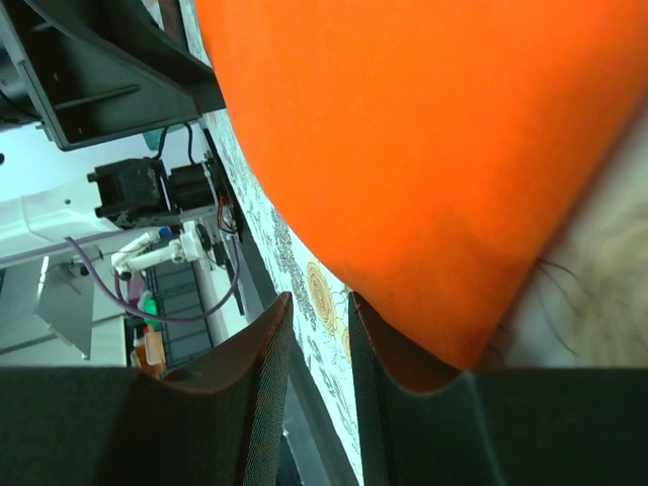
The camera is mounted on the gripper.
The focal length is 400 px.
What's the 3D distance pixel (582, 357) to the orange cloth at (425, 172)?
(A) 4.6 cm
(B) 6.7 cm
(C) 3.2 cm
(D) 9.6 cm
(A) 4.6 cm
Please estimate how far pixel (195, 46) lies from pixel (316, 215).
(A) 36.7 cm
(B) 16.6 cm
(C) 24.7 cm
(A) 36.7 cm
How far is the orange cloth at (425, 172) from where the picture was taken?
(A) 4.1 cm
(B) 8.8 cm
(B) 8.8 cm
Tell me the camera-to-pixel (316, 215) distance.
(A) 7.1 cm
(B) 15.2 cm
(B) 15.2 cm
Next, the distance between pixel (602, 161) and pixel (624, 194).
0.5 cm
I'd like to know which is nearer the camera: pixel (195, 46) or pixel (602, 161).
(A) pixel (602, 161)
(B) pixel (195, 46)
(A) pixel (602, 161)
